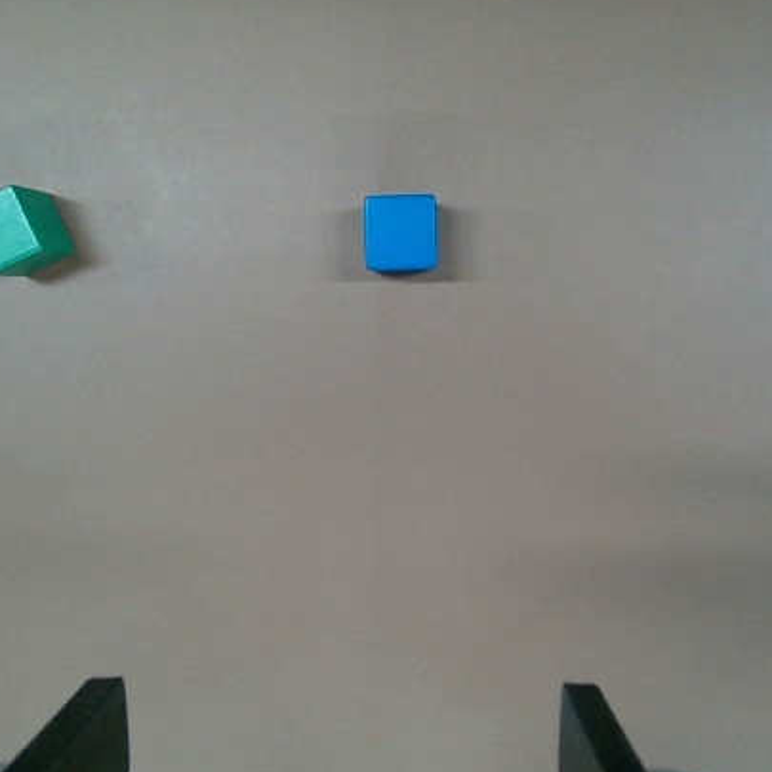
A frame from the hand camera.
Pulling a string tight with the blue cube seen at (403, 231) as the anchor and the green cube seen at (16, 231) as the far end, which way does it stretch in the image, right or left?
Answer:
left
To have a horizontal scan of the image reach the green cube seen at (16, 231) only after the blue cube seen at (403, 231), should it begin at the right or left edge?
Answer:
right
